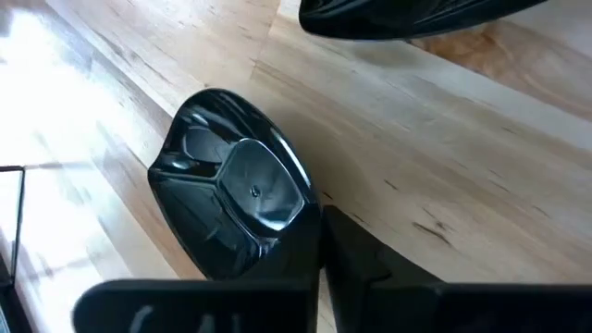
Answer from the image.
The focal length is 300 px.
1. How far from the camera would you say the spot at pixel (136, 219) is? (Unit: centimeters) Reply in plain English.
The z-distance from the camera to the spot at pixel (136, 219) is 22.1 centimeters.
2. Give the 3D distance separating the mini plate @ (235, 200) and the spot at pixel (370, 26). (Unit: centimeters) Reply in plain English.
A straight line from the mini plate @ (235, 200) to the spot at pixel (370, 26) would be 7.9 centimeters long.
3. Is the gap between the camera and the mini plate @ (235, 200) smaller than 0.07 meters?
no
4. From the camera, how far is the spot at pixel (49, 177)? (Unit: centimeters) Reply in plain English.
The spot at pixel (49, 177) sits 32.0 centimeters from the camera.
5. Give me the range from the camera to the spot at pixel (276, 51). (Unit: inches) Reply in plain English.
From the lens, the spot at pixel (276, 51) is about 5.4 inches away.
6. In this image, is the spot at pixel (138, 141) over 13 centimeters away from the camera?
yes
